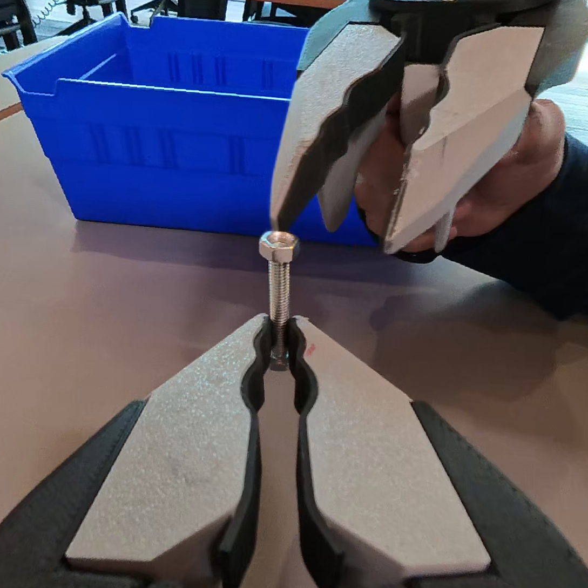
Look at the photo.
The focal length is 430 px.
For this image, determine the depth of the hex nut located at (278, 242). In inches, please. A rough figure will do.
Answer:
Approximately 5 inches.
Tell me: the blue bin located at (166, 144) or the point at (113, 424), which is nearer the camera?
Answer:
The point at (113, 424) is nearer.
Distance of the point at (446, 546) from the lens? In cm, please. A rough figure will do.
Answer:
6 centimeters.
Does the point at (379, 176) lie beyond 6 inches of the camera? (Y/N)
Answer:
Y
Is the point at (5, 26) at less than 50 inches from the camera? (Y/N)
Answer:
N
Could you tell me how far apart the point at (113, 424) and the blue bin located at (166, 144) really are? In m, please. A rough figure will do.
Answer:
Approximately 0.26 meters.
